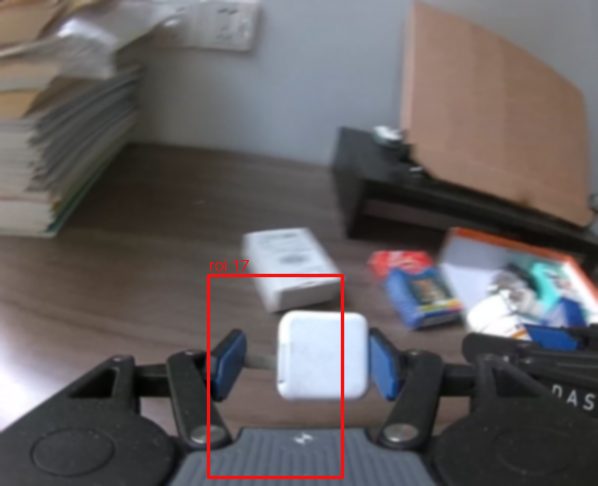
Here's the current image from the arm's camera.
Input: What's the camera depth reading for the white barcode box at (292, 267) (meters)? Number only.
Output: 0.270
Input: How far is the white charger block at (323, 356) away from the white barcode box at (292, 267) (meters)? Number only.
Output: 0.145
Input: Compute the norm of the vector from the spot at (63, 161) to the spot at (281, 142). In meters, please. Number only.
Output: 0.340
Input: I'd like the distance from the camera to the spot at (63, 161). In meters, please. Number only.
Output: 0.261
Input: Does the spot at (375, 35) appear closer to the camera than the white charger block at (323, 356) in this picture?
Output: Nope
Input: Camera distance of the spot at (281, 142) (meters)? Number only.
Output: 0.518
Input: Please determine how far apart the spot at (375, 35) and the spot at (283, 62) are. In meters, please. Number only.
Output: 0.146
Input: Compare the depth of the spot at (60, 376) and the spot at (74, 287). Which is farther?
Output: spot at (74, 287)
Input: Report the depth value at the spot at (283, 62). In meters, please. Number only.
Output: 0.444
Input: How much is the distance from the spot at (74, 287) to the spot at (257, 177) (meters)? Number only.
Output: 0.289
